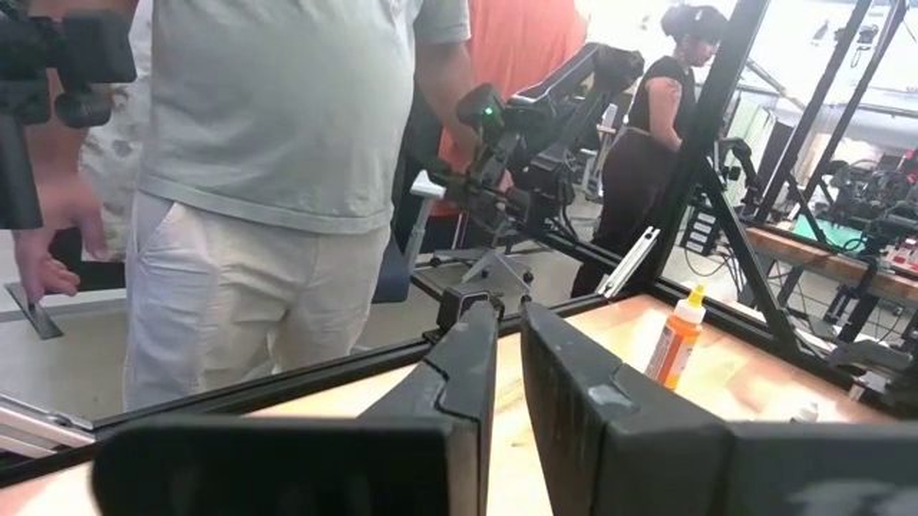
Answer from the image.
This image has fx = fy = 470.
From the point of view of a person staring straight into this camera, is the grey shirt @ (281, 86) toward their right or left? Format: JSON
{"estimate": "right"}
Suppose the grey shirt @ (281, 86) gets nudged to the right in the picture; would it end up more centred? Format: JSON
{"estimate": "yes"}
